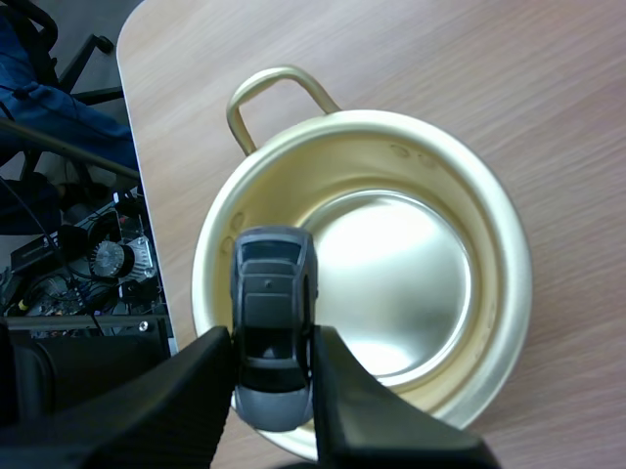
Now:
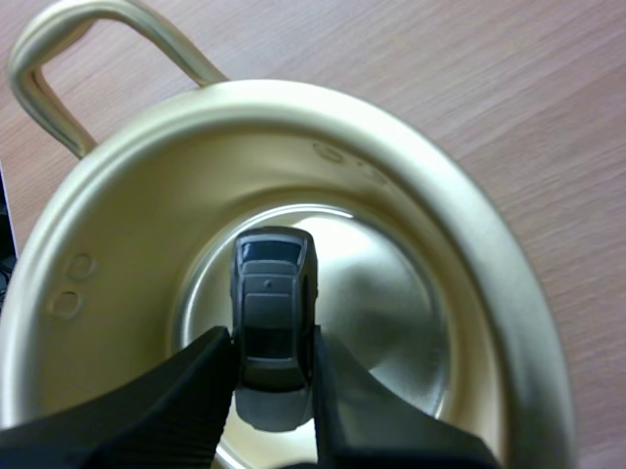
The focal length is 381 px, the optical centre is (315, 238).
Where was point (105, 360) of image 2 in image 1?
hidden
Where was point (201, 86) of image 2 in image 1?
[326, 113]
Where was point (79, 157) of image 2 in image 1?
[246, 154]
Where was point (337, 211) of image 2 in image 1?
[395, 193]
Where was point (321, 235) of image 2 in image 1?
[383, 209]
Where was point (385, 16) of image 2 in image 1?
[426, 68]
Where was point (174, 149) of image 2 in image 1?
[304, 149]
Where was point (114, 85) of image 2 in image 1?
hidden
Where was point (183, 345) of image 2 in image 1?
hidden
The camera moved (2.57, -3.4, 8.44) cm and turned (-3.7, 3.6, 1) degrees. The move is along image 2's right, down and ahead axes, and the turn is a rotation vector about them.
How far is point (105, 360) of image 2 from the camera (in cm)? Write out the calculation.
Match in image 1: hidden, so can't triangulate
Depth ≈ 15.5 cm
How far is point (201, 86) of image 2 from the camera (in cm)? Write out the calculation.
Match in image 1: (326, 113)
Lens distortion: small
Corrected for the turn = (326, 113) rotated by (3.7, -3.6, -1) degrees = (300, 85)
Shift in x = 300 − 201 = 99 px
Pixels from centre = 300 − 315 = -15 px
Depth = (focal length × move right − pixels from centre × move ahead) / shift = (381 × 2.57 − (-15) × 8.44) / 99 = (979.17 − (-126.6)) / 99 = 1105.77 / 99 = 11.2 cm
